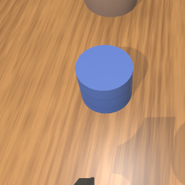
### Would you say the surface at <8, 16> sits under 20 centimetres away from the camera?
no

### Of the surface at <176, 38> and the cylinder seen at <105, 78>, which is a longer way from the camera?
the surface at <176, 38>

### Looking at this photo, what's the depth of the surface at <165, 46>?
26.0 centimetres

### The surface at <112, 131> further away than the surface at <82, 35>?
no

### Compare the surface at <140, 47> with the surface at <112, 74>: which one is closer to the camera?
the surface at <112, 74>

